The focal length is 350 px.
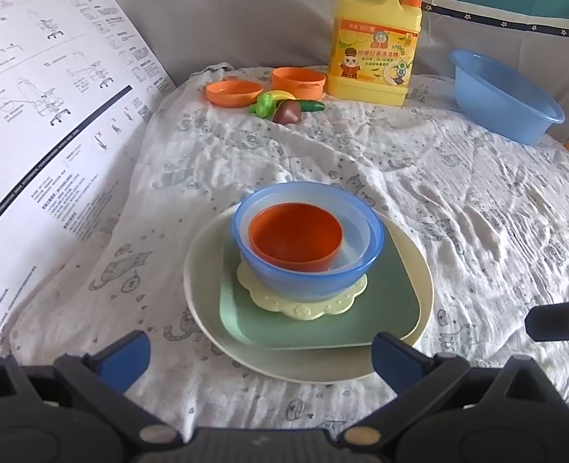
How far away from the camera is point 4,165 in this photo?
0.861 feet

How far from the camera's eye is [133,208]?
12.91 inches

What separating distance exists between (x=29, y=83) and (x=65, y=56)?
101 millimetres

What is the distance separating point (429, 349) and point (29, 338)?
30.8cm

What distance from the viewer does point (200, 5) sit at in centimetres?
60.6

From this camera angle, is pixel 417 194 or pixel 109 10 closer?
pixel 417 194

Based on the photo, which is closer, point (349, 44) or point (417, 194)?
point (417, 194)

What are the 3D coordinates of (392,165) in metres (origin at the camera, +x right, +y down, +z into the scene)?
(0.136, -0.083, 0.417)

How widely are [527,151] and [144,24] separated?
0.829 m

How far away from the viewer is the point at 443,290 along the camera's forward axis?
0.892ft

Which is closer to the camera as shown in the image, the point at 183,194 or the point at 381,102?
the point at 183,194

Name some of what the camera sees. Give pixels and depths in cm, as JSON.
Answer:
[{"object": "blue basin", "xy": [504, 94], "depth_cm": 48.2}, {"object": "orange dish", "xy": [235, 92], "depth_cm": 54.6}, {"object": "yellow scalloped mat", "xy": [303, 310], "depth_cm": 22.7}, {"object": "yellow detergent bottle", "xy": [375, 43], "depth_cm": 51.0}, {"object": "cream plate", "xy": [303, 366], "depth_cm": 19.8}, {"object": "green square plate", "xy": [387, 305], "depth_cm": 23.6}]

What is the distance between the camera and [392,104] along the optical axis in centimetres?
58.2

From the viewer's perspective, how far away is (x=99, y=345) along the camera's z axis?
21.4cm

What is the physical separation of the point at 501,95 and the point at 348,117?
0.289 meters

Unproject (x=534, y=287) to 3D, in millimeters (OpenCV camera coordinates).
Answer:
(258, 53, 285)

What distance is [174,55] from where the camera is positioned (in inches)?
26.52

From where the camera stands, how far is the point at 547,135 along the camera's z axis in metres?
0.637
